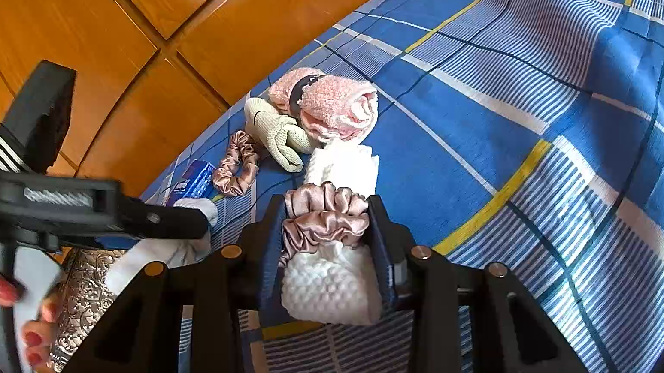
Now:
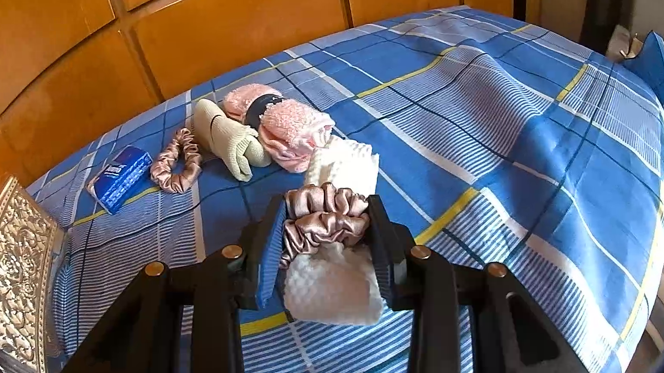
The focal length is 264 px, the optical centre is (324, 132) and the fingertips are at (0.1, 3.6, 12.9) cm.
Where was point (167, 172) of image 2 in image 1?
[227, 177]
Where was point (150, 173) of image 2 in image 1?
[212, 182]
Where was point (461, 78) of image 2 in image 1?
[513, 2]
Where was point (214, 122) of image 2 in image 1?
[255, 119]
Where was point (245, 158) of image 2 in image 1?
[290, 148]
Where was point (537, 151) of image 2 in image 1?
[618, 75]
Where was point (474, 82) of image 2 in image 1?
[529, 3]
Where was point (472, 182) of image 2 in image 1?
[542, 132]
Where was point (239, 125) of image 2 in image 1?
[276, 116]
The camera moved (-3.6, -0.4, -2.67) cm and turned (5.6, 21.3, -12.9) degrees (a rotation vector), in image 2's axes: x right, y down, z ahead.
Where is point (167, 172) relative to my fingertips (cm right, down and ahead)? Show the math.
Match in image 1: (227, 177)
Lens distortion: too large to triangulate
Depth ≈ 20.3 cm
Right of the camera ≈ -14.0 cm
Down from the camera ≈ 3.6 cm
From the fingertips = (right, down, depth) − fingertips = (-14.0, 3.6, 20.3) − (0.1, 3.6, 12.9) = (-14.1, 0.0, 7.4) cm
Between the fingers? no
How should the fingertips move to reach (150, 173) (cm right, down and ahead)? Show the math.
Match in image 1: (212, 182)
Lens distortion: too large to triangulate
Depth ≈ 20.2 cm
Right of the camera ≈ -15.9 cm
Down from the camera ≈ 3.8 cm
From the fingertips = (right, down, depth) − fingertips = (-15.9, 3.8, 20.2) − (0.1, 3.6, 12.9) = (-16.0, 0.2, 7.3) cm
Between the fingers? no
